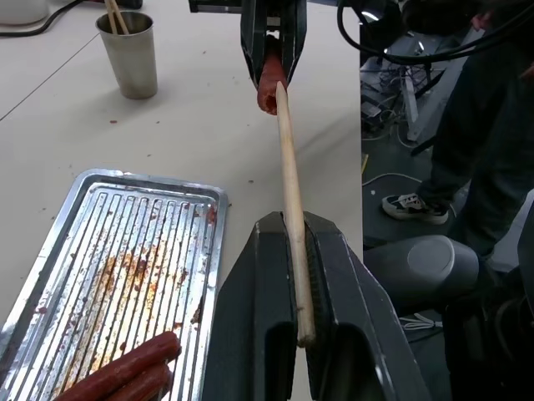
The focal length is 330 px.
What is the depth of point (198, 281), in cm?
26.7
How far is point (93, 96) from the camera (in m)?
0.406
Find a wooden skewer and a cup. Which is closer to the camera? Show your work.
Wooden skewer: at (289, 180), depth ≈ 10.0 cm
Cup: at (128, 52), depth ≈ 35.6 cm
Comparison: 10.0 < 35.6
Closer: wooden skewer
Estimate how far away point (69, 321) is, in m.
0.236
